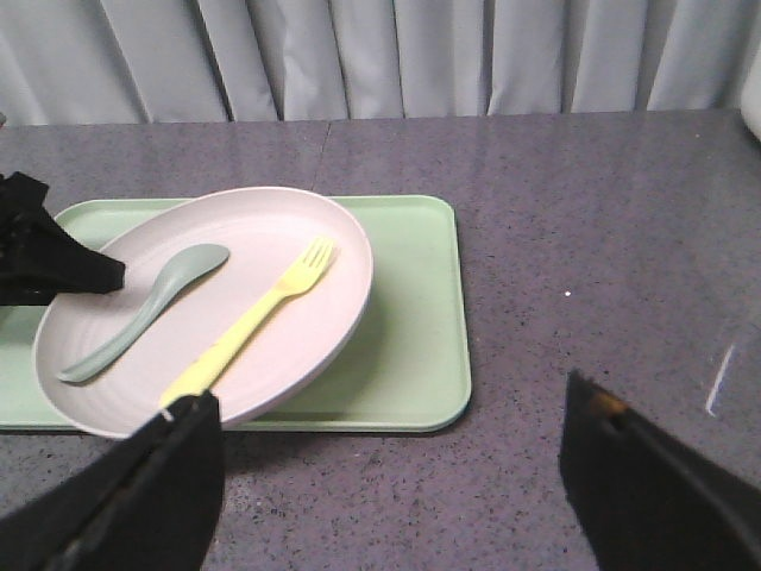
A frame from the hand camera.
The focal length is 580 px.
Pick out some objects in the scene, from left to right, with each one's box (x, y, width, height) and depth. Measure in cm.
- green tray: [0, 195, 471, 237], 40.5 cm
- gray curtain: [0, 0, 761, 125], 71.4 cm
- gray-green spoon: [57, 244, 172, 139], 48.3 cm
- yellow fork: [159, 237, 174, 171], 45.9 cm

